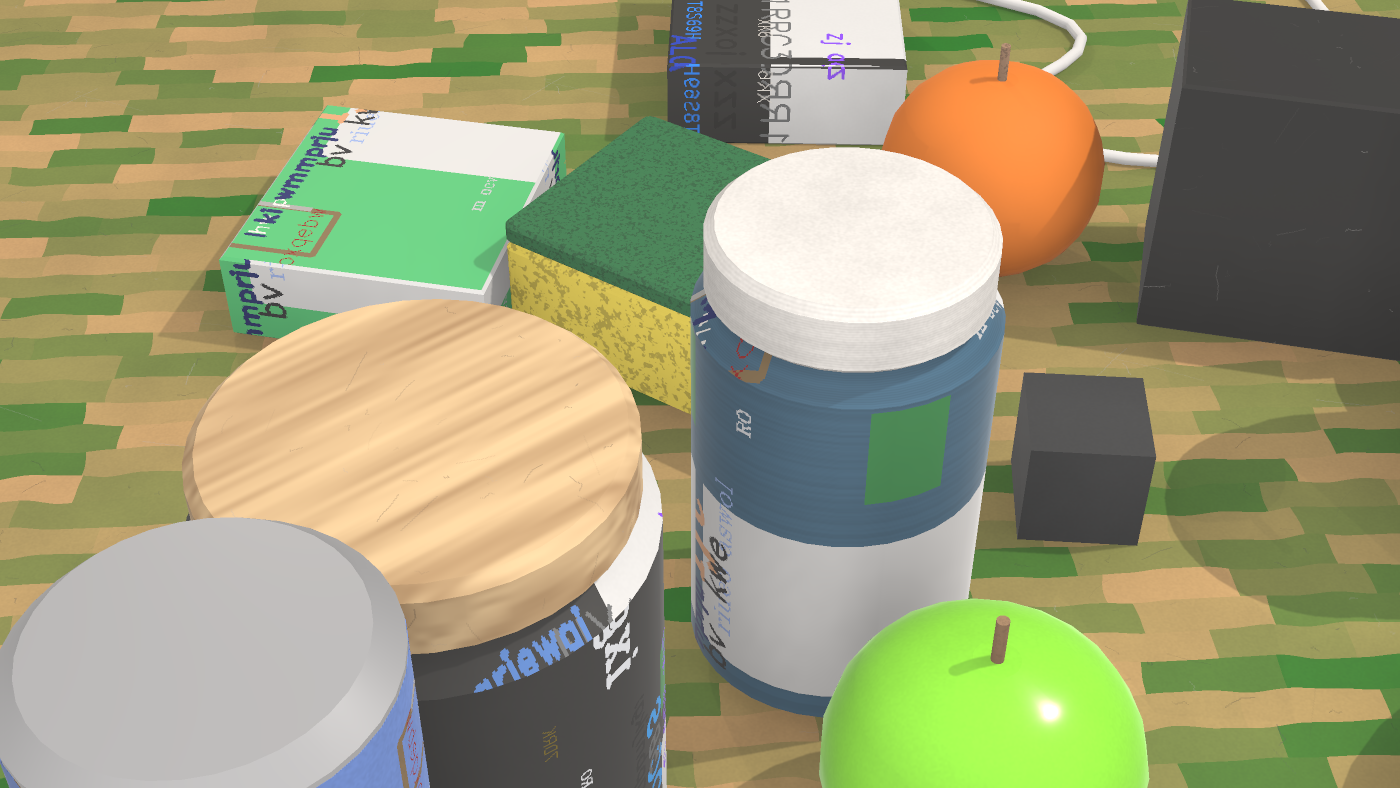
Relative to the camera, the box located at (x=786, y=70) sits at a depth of 56 centimetres.
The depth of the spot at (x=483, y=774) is 30 centimetres.
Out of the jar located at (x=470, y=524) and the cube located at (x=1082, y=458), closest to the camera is the jar.
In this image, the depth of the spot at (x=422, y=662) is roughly 28 centimetres.
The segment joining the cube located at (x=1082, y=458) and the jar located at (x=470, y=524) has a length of 19 centimetres.
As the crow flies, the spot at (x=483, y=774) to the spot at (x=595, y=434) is 6 centimetres.
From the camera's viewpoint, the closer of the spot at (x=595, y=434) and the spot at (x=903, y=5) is the spot at (x=595, y=434).
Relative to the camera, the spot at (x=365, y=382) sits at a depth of 31 centimetres.
